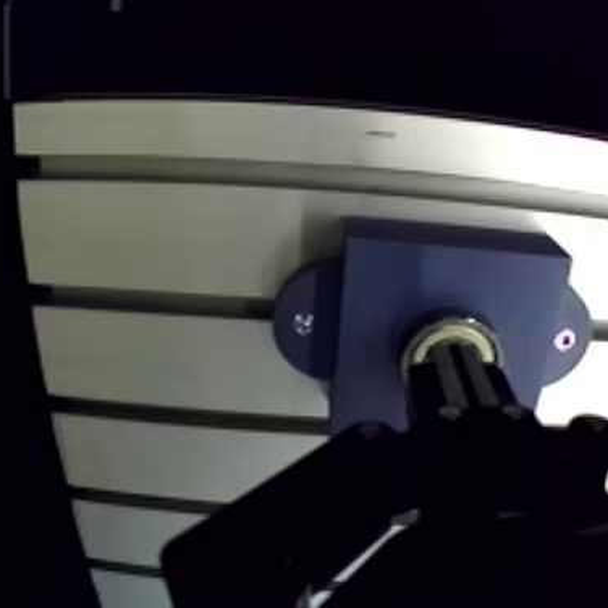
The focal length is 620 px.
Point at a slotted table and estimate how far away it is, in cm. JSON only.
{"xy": [178, 227], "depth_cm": 21.1}
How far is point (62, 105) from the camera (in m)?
0.190
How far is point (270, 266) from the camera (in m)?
0.218
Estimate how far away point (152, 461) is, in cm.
25.3
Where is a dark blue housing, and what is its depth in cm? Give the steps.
Location: (445, 267)
Edge pixels: (274, 341), (570, 286)
Apparent size = √((570 - 274)² + (341 - 286)²) = 301 px
Actual size ≈ 10.3 cm
Depth = focal length × actual size / apparent size = 620 × 10.3 / 301 = 21.2 cm
